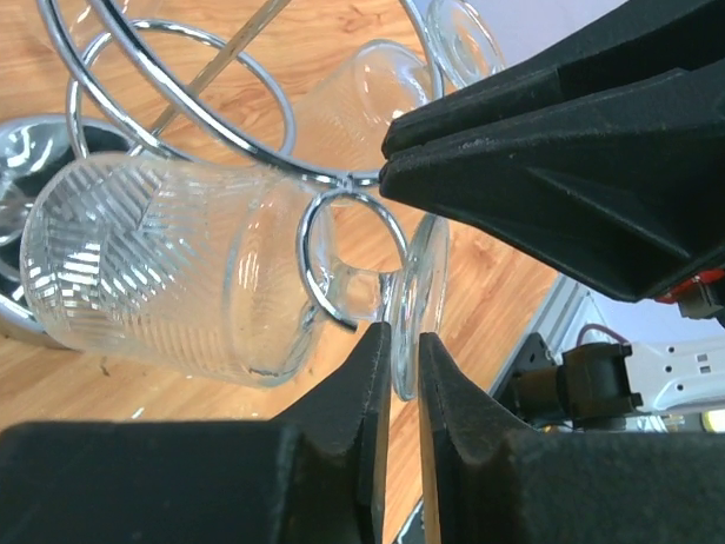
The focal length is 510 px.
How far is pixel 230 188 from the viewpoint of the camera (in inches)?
5.64

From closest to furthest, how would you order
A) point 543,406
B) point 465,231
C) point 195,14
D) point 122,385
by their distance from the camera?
point 122,385, point 195,14, point 543,406, point 465,231

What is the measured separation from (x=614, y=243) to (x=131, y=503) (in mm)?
136

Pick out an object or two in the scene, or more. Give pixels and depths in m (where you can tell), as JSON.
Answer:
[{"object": "curled hook", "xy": [351, 239], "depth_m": 0.476}, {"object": "ribbed wine glass", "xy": [157, 280]}]

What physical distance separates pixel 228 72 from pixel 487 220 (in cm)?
37.5

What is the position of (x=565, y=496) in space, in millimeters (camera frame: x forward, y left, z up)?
(30, -12, -14)

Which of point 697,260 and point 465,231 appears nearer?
point 697,260

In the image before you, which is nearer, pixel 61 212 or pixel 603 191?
pixel 603 191

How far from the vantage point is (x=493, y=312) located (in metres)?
0.607

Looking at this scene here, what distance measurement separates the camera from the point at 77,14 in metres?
0.377

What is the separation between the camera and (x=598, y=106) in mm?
105

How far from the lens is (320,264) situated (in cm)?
14.6

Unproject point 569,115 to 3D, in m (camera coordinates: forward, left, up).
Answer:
(0.108, -0.046, 0.034)

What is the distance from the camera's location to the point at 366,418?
0.080 m

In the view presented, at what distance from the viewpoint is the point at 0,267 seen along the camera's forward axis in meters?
0.283

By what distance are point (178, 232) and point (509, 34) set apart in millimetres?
693

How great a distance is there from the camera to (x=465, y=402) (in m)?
0.087

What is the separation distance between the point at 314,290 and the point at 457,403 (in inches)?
2.46
